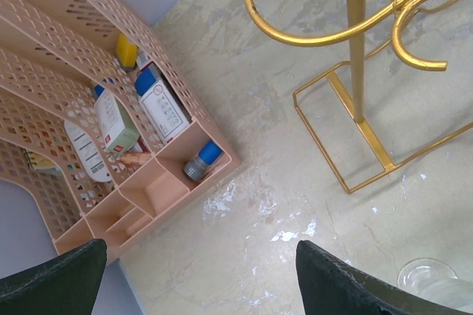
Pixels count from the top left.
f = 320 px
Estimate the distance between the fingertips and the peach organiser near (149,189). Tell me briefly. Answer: Approximately 0.404 m.
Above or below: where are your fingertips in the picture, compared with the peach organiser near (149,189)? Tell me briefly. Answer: The fingertips appear below the peach organiser near (149,189) in the picture.
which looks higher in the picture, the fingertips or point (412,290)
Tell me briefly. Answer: In the picture, the fingertips appear higher than point (412,290).
